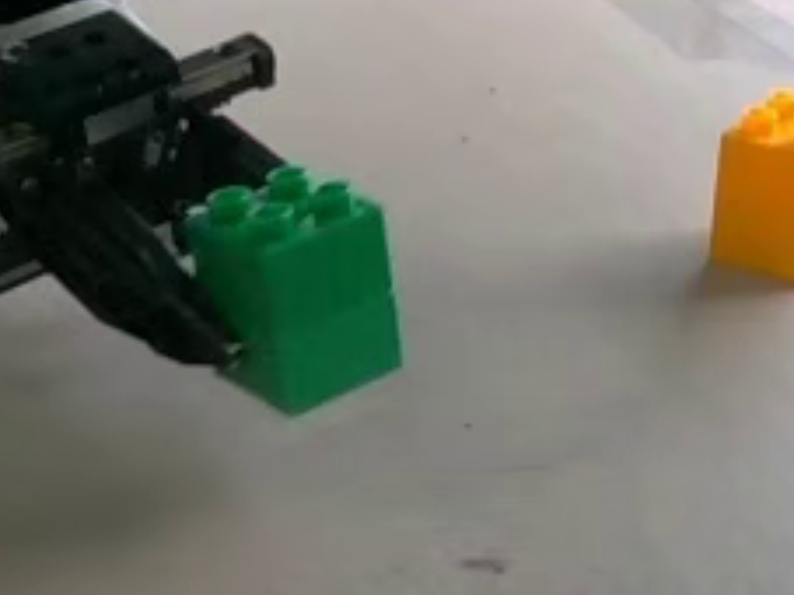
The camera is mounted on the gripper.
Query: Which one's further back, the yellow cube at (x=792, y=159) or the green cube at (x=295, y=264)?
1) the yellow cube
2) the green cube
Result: 1) the yellow cube
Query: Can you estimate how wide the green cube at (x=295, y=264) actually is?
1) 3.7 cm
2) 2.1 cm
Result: 1) 3.7 cm
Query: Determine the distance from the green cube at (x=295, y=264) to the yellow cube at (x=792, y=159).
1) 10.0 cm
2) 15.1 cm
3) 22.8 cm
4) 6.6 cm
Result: 2) 15.1 cm
